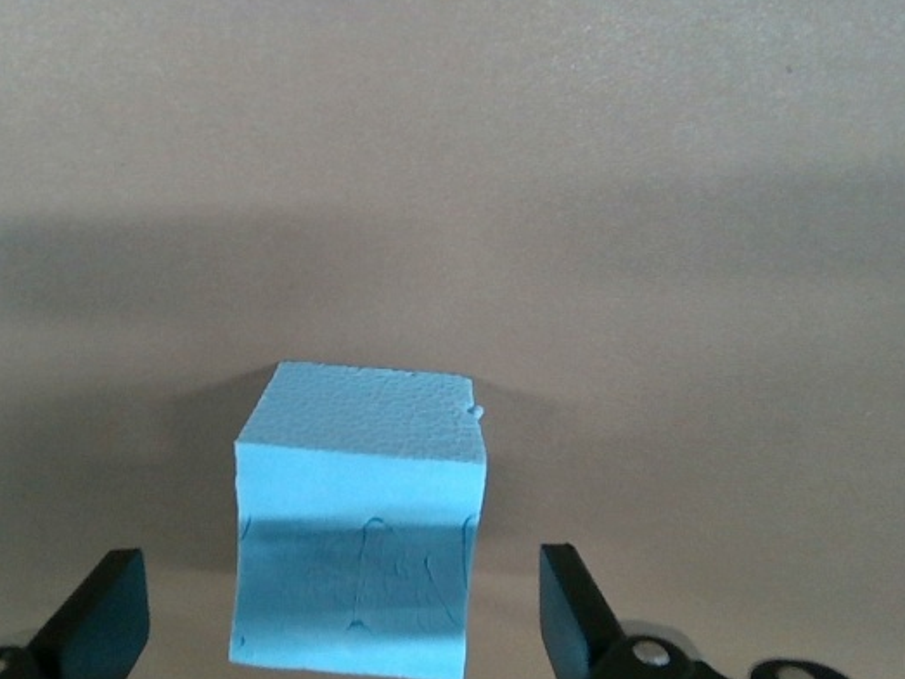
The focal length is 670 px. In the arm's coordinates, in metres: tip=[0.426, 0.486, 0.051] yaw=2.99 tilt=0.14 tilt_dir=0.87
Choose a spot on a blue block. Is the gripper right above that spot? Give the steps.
Blue block: at (357, 496)
Spot straight below the gripper: (344, 560)
Gap right in the picture ≈ 0.005 m
Gap up in the picture ≈ 0.023 m
Picture right, in the arm's axes = (cos(yaw), sin(yaw)) = (cos(2.99), sin(2.99)) = (-0.989, 0.151)
Picture up, in the arm's axes = (-sin(yaw), cos(yaw)) = (-0.151, -0.989)
Move = gap right · picture right + gap up · picture up = 0.005 · (-0.989, 0.151) + 0.023 · (-0.151, -0.989) = (-0.008, -0.022) m
Target = tip + move = (0.426, 0.486) + (-0.008, -0.022) = (0.418, 0.464) m
Distance to move = √((-0.008)² + (-0.022)²) = 0.023 m
Lined up (within 0.02 m)? 0.023 ≥ 0.02, so no
